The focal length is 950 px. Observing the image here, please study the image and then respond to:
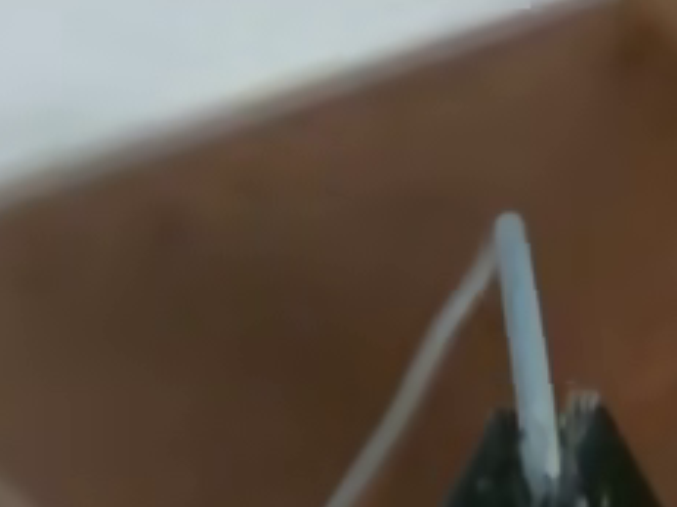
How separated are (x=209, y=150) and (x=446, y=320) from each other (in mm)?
228

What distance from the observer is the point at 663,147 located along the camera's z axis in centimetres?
71.2

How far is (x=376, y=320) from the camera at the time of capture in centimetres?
62.7

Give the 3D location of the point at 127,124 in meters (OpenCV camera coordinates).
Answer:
(-0.147, -0.094, 0.715)

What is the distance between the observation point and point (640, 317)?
61.6 centimetres

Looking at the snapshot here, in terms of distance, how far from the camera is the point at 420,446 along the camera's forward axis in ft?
1.872

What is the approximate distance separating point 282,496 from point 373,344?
4.30 inches

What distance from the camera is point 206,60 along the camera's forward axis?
0.704 meters

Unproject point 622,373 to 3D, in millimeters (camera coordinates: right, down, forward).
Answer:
(180, 77, 590)

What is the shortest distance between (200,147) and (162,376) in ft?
0.632

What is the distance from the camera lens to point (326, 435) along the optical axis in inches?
22.79

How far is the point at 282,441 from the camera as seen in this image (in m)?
0.578

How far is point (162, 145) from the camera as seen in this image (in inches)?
28.85

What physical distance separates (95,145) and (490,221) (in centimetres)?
28.7

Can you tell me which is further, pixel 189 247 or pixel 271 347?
pixel 189 247

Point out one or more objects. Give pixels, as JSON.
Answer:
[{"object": "white cable", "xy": [523, 315]}]
